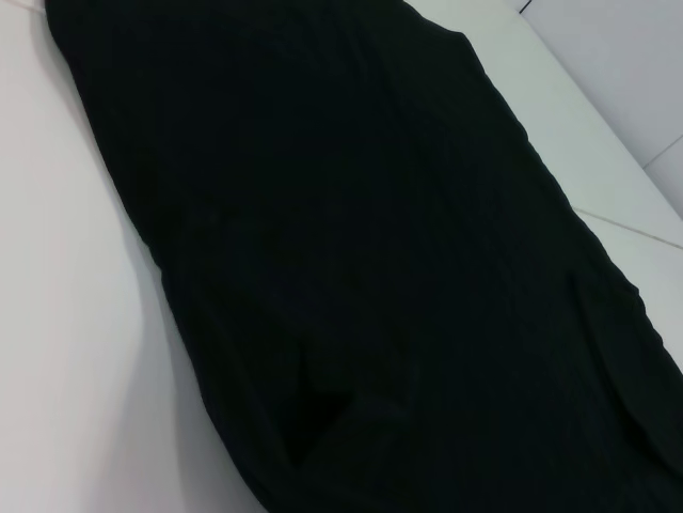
The distance from the camera to point (218, 466) is 23.5 cm.
In this image, the depth of point (663, 67) is roughly 103.1 cm.
In the real scene, point (218, 466) and point (53, 472) are separated by 5.7 cm, point to point.
